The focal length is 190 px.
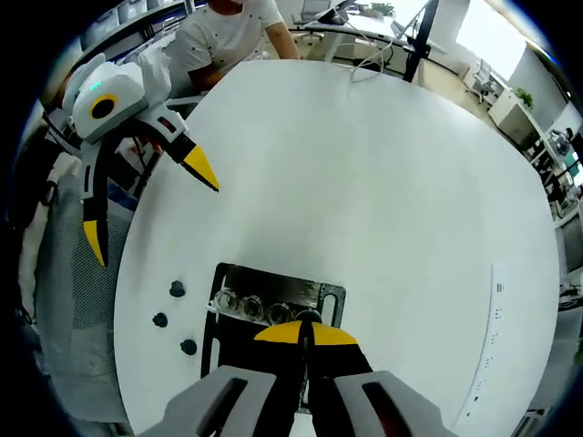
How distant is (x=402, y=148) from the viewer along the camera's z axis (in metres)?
0.252

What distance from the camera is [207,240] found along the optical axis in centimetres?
20.9

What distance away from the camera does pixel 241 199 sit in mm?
224

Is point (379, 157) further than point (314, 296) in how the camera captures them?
Yes

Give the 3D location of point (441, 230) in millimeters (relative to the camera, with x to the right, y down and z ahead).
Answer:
(190, -1, 211)

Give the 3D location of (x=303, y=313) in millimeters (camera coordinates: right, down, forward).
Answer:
(2, 60, 132)

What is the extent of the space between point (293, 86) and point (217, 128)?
17.3 centimetres

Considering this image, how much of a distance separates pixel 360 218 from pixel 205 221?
185 mm

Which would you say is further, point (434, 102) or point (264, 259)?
point (434, 102)

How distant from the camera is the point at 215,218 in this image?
217 millimetres

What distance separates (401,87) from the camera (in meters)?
0.322

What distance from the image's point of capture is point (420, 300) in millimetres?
184

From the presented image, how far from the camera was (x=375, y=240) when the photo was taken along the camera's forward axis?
0.208 metres

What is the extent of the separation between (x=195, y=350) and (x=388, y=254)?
9.76 inches

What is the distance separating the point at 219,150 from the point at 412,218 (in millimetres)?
284

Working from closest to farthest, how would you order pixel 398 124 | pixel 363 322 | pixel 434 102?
pixel 363 322
pixel 398 124
pixel 434 102

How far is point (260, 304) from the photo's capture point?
0.141 metres

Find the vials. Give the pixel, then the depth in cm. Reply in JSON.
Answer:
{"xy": [246, 305], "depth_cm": 14.1}
